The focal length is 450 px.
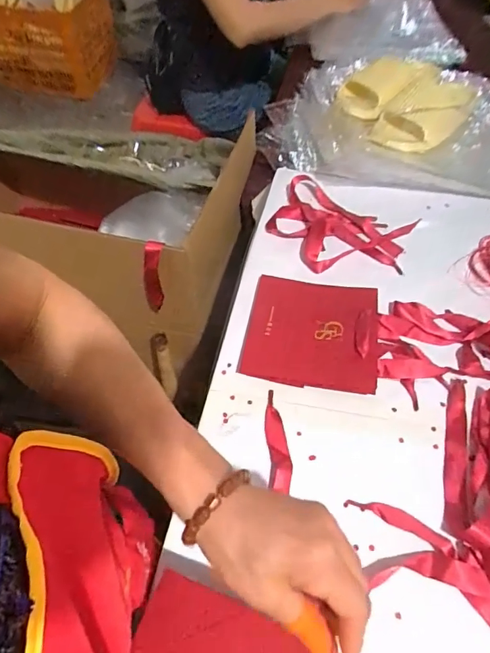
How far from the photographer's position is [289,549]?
240 millimetres

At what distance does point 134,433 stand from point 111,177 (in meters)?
0.665

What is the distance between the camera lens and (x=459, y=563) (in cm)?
36.7

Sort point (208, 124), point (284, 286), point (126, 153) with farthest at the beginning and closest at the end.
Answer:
1. point (208, 124)
2. point (126, 153)
3. point (284, 286)

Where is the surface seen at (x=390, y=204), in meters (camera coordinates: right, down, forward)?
(0.215, -0.181, 0.665)

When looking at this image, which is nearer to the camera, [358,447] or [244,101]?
[358,447]

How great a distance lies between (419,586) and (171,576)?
7.99 inches

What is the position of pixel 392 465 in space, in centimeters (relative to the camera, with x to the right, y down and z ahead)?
(14.0, 13.3, 42.9)

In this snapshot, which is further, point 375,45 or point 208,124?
point 208,124

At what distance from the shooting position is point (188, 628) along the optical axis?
30.3 centimetres

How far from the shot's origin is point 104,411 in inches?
11.72

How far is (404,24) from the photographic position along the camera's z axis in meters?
1.088

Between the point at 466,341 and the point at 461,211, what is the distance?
0.247m

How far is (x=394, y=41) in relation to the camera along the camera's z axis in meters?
1.055

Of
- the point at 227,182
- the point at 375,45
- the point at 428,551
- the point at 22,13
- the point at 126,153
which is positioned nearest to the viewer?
the point at 428,551

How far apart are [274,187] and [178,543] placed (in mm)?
500

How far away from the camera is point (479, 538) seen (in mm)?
367

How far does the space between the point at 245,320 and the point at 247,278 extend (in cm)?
6.1

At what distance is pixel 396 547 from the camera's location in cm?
38.7

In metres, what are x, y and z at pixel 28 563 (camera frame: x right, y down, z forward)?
(-0.070, 0.077, 0.145)

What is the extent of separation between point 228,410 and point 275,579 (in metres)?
0.230

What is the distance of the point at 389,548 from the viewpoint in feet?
1.269

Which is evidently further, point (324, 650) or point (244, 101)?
point (244, 101)
